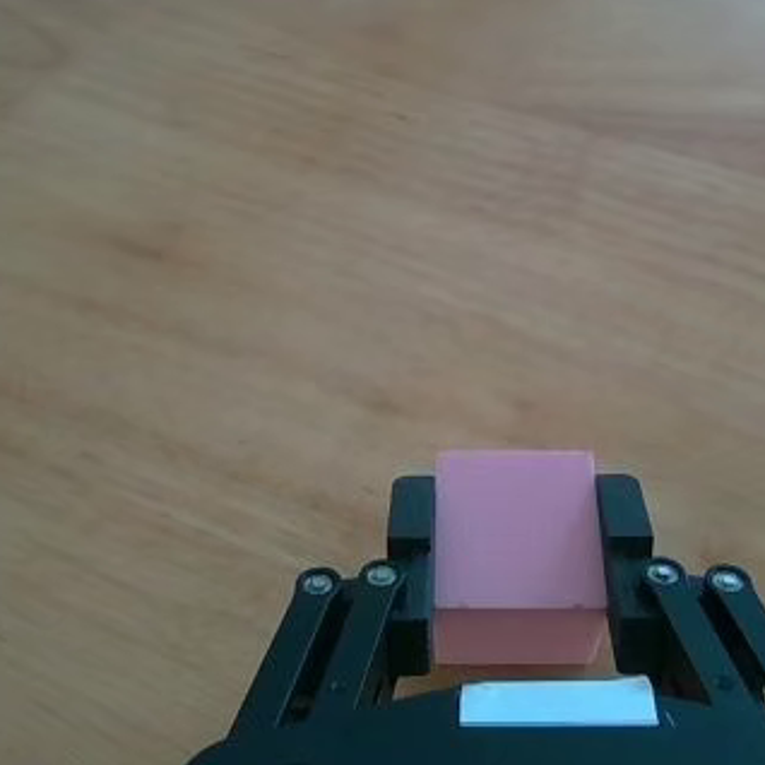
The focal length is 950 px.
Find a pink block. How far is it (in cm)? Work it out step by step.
Pixel: (513, 542)
Edge pixels: (519, 451), (519, 662)
Apparent span = 662 − 451 = 211 px
Real span ≈ 3.8 cm
Distance = focal length × real span ÷ apparent span = 950 × 3.8 ÷ 211 = 17.1 cm
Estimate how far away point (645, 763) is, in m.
0.10
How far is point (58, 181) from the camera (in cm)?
26.7
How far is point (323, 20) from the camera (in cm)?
31.6
